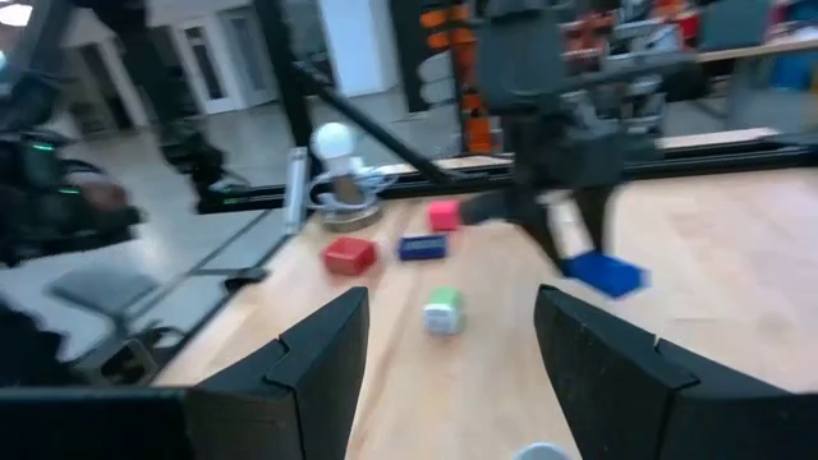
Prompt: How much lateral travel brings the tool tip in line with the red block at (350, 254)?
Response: Roughly 8.4 cm to the left.

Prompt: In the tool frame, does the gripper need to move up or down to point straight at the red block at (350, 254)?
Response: It's down in the gripper's frame.

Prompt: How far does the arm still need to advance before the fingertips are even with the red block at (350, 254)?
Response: Approximately 36.0 cm.

